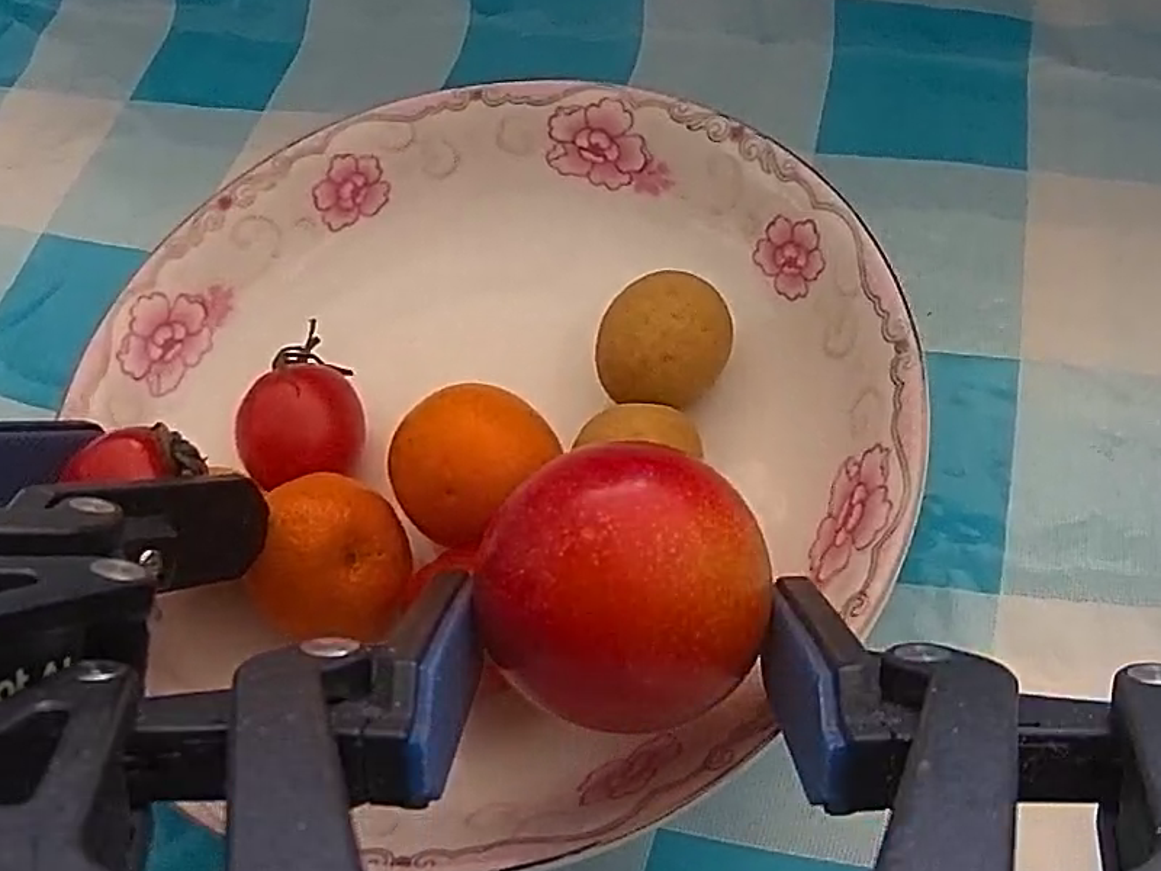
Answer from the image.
Estimate depth: the white plate.
It's roughly 10.2 inches from the lens.

quick check: the small orange at x=470, y=443 or the larger round red fruit at x=623, y=574 closer to cam?
The larger round red fruit, by the look of it.

Find the true width of the larger round red fruit at x=623, y=574.
Roughly 1.4 inches.

